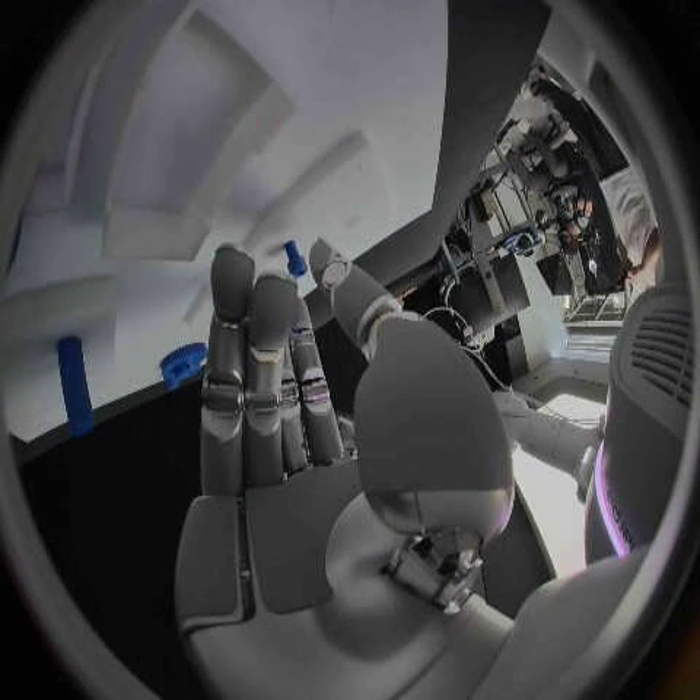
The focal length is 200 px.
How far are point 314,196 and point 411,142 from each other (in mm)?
70

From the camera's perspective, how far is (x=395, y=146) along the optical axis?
0.311ft

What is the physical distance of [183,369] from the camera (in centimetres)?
18.6

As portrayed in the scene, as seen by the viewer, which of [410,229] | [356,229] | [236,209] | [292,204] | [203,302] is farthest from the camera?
[410,229]

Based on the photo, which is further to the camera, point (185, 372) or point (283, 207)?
point (185, 372)

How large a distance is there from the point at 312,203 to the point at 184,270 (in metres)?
0.088

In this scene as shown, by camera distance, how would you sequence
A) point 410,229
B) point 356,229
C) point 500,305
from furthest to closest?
point 500,305
point 410,229
point 356,229

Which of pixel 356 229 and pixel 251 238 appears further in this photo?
pixel 356 229

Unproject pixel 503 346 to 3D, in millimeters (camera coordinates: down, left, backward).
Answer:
(-33, -2606, -2579)

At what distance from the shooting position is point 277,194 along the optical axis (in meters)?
0.090

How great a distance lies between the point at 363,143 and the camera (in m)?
0.084

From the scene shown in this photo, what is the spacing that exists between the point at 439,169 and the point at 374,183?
76 mm

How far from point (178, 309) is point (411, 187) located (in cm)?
21.3

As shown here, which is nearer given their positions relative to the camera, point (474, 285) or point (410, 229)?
point (410, 229)

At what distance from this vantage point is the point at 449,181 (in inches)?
6.34

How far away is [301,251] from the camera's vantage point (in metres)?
0.160

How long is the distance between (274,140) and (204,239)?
2.25 inches

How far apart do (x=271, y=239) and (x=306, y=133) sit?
0.222 feet

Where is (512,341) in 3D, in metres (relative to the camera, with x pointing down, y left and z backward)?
(-0.091, -2.757, -2.514)

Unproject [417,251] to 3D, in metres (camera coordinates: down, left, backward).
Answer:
(-0.177, -0.167, -0.407)

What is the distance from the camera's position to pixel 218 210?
75mm

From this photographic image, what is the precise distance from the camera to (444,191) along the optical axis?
0.180 metres

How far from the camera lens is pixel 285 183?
0.085 metres
